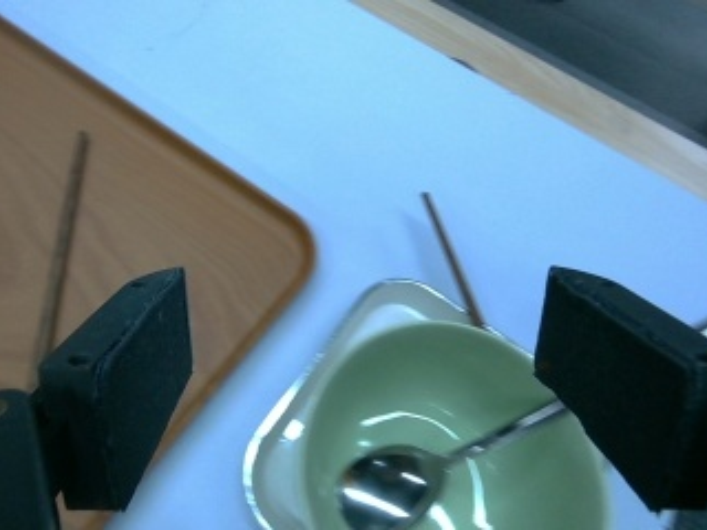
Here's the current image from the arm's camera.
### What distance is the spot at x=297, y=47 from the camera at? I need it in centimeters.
Close to 38.3 cm.

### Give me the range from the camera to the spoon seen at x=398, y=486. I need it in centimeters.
Roughly 20.6 cm from the viewpoint.

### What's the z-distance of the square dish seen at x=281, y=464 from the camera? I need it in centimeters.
Maybe 23.0 cm.

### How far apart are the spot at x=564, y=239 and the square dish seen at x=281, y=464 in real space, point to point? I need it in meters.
Roughly 0.238 m.

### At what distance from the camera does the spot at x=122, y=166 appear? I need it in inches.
11.5 in from the camera.

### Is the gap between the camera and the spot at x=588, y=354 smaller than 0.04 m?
no

